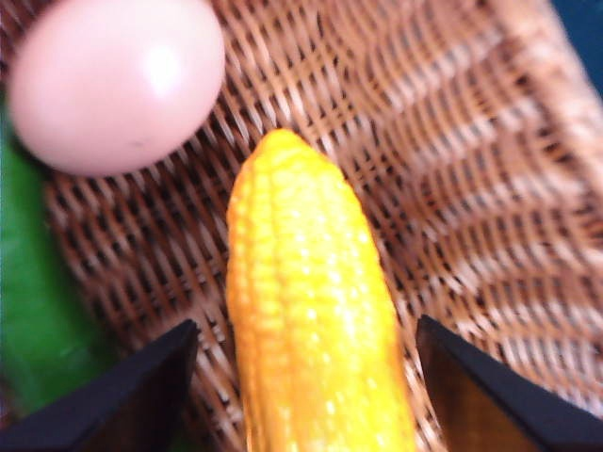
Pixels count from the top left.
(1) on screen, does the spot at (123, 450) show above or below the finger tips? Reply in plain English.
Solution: The spot at (123, 450) appears below the finger tips in the frame.
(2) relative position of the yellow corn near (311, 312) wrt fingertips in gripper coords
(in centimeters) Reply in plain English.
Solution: 0.0 cm to the left, 1.5 cm up and 1.5 cm back.
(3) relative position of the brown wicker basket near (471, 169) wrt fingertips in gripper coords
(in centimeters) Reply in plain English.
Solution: 4.9 cm to the right, 4.1 cm up and 2.5 cm forward.
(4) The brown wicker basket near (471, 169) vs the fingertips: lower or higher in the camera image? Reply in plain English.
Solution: The brown wicker basket near (471, 169) is higher in the camera image.
